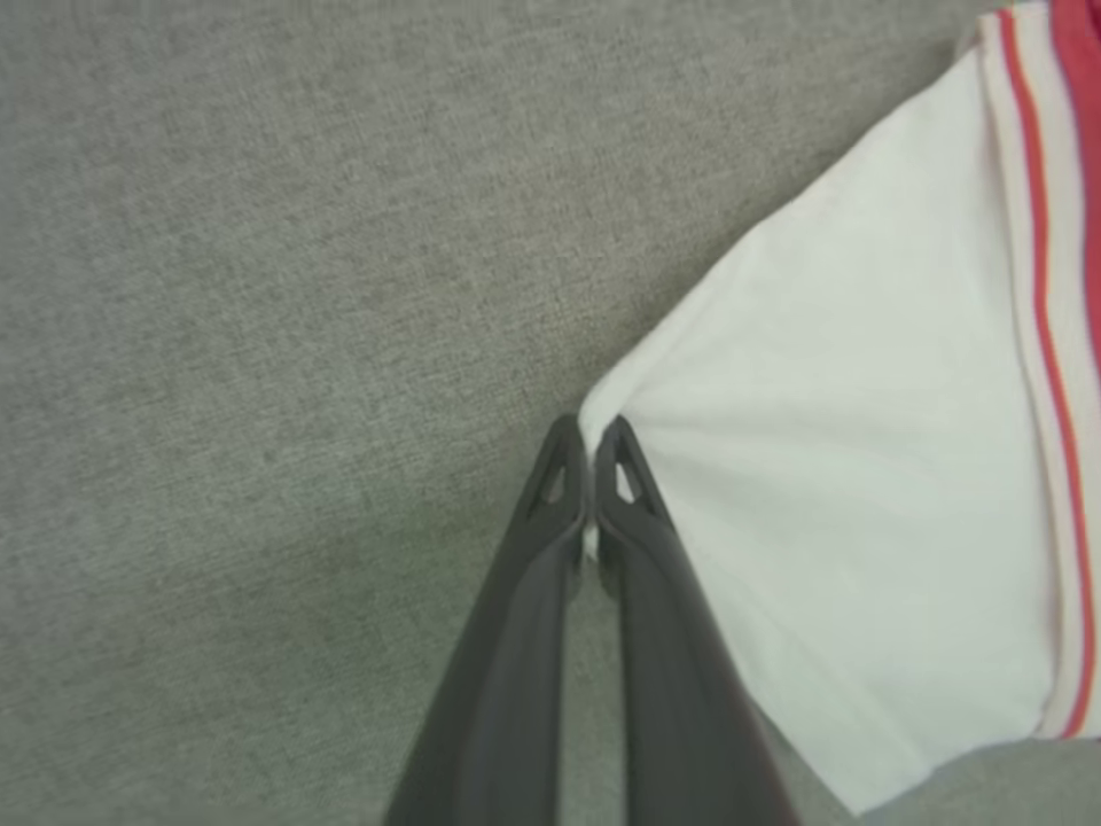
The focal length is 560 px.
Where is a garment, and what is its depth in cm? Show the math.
Pixel: (961, 397)
Edge pixels: (943, 77), (943, 762)
Apparent size = 762 - 77 = 685 px
True size: about 15.6 cm
Depth = focal length * true size / apparent size = 560 * 15.6 / 685 = 12.8 cm
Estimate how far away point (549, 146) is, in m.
0.113
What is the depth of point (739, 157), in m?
0.116
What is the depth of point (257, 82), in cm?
10.8
